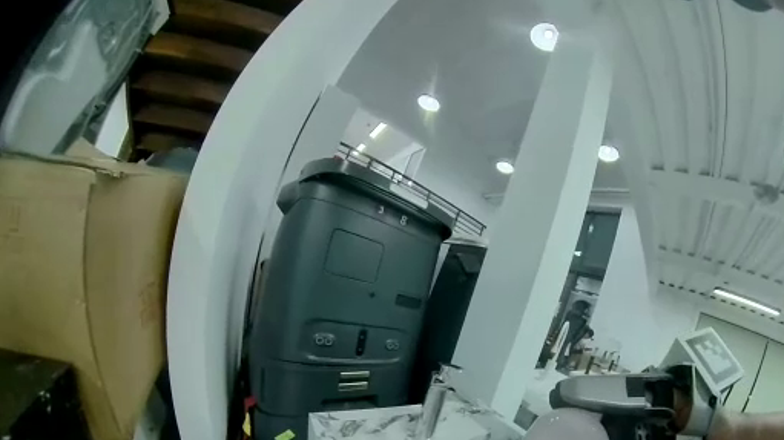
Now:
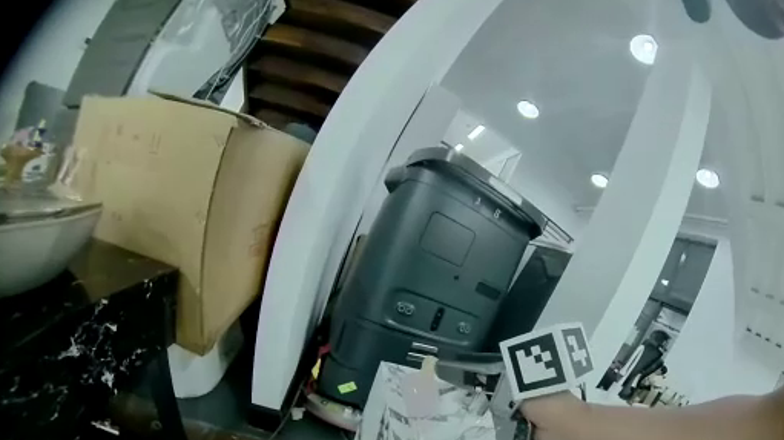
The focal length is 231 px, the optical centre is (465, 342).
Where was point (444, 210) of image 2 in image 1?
[345, 226]
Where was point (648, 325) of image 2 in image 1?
[568, 296]
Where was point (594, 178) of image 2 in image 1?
[499, 165]
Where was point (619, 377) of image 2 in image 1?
[553, 354]
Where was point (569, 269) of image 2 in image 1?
[486, 263]
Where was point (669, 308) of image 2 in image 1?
[585, 276]
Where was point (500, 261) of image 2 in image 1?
[415, 268]
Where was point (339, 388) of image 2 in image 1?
[277, 439]
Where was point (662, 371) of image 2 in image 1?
[589, 335]
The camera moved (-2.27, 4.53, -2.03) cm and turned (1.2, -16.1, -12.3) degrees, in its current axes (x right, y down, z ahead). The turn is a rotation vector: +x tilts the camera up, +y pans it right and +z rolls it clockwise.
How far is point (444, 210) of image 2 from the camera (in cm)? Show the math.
Match in image 1: (345, 226)
Lens distortion: too large to triangulate
Estimated depth ~ 64.1 cm
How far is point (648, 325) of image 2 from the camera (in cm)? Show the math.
Match in image 1: (568, 296)
Lens distortion: too large to triangulate
Estimated depth ~ 488.6 cm
